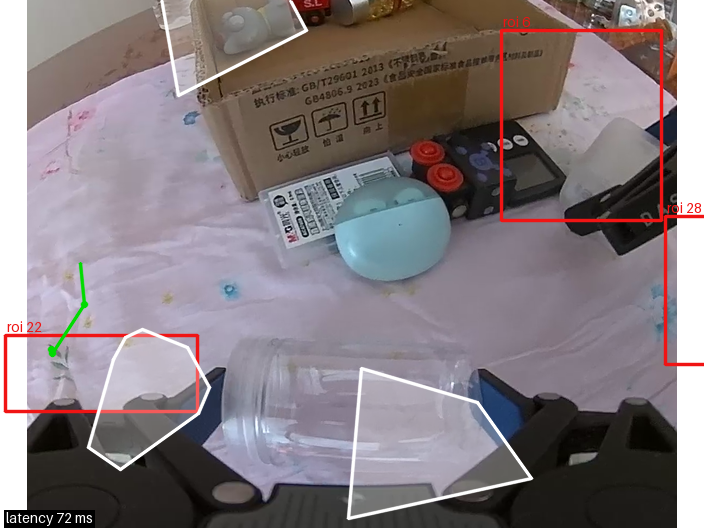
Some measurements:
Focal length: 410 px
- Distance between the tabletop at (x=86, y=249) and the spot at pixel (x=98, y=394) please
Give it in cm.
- Around 10.1 centimeters, point to point.
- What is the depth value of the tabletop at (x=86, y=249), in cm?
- Maybe 22.5 centimeters.
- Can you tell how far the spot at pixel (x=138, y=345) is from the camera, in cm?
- I'd estimate 19.0 centimeters.
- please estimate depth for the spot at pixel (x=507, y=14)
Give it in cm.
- I'd estimate 27.1 centimeters.
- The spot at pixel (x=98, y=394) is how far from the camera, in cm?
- The spot at pixel (x=98, y=394) sits about 17.4 centimeters away.
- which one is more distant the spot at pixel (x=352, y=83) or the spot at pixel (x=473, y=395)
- My answer is the spot at pixel (x=352, y=83).
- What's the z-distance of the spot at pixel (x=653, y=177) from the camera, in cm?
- Close to 13.3 centimeters.
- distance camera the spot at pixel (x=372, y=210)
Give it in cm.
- Roughly 19.1 centimeters from the viewpoint.
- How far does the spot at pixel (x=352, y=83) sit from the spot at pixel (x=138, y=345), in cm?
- Estimated: 17.8 centimeters.
